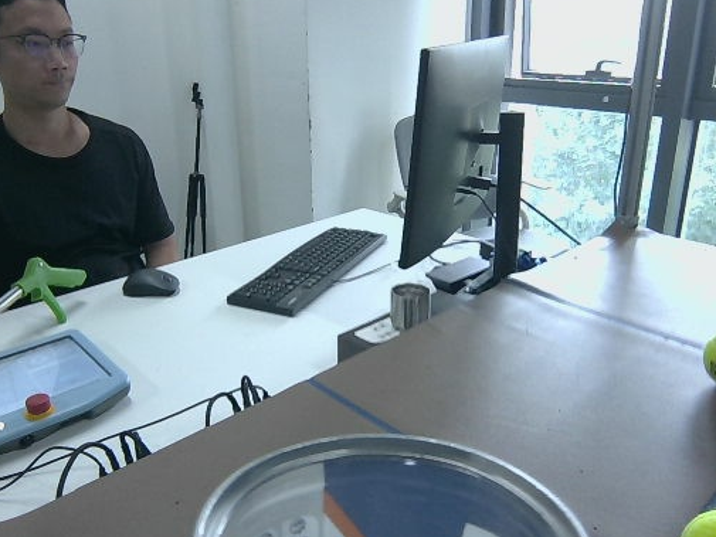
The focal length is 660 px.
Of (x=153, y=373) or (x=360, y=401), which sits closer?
(x=360, y=401)

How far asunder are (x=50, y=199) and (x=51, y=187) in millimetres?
22

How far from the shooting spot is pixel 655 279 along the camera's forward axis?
40.84 inches

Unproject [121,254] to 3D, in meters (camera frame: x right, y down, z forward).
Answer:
(-0.492, -0.029, 1.352)

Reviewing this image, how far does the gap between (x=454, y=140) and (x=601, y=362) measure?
1.331ft

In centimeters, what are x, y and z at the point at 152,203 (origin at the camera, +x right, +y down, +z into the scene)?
(-44.7, -14.2, 141.7)

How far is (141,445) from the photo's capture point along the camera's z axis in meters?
0.658

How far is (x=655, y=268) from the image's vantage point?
1.082 meters

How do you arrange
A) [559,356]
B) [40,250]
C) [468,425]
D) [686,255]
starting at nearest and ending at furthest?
[468,425], [559,356], [686,255], [40,250]

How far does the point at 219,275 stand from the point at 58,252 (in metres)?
0.305

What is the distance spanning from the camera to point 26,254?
120.4 centimetres

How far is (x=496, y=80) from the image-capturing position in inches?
46.20

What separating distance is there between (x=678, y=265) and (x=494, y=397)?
54.3 cm

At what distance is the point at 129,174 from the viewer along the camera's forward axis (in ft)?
4.431

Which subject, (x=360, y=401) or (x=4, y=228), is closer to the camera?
(x=360, y=401)

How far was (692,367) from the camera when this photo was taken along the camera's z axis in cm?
78.8

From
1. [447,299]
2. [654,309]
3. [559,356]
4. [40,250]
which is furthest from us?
[40,250]

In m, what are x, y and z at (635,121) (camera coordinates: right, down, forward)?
(0.489, -0.260, 1.181)

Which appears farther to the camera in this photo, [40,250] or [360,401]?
[40,250]

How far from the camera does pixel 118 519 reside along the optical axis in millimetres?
547

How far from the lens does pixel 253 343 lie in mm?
1035

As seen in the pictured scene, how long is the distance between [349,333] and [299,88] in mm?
1394

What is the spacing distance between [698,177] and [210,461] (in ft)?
7.568
